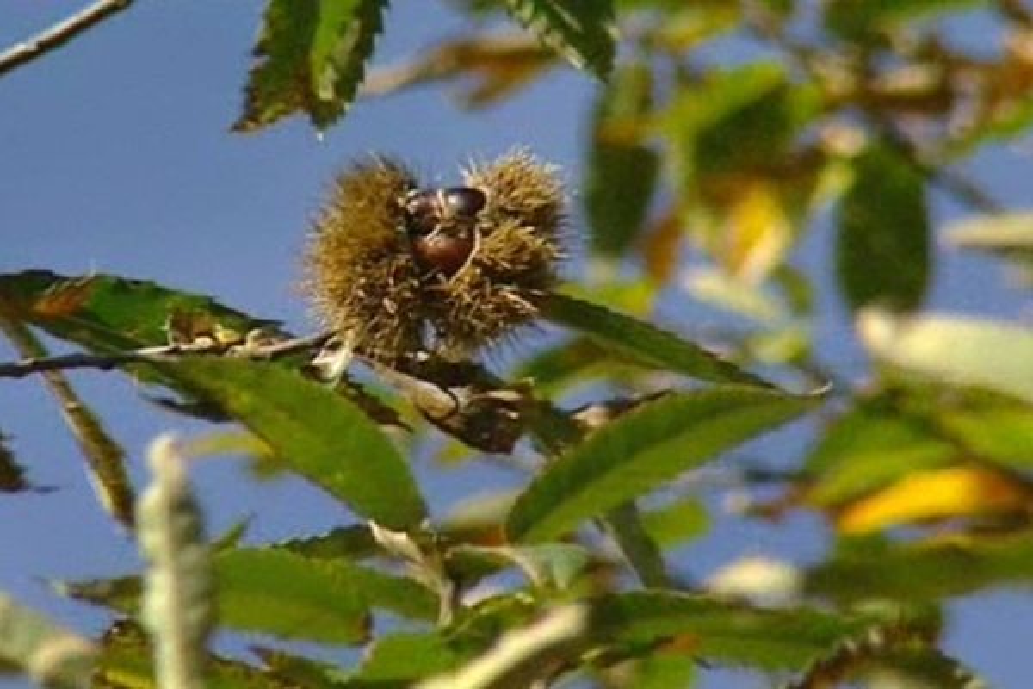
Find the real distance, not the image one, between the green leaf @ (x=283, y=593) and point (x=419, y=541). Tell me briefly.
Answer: I get 2.7 inches.
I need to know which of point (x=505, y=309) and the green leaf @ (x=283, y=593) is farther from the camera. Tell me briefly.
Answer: The farther one is point (x=505, y=309).
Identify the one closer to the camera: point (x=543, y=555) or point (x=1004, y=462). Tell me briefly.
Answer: Closer: point (x=1004, y=462)
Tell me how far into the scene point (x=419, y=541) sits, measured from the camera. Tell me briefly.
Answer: 37.5 inches from the camera.
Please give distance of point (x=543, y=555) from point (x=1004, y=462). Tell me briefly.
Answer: Just about 7.0 inches.
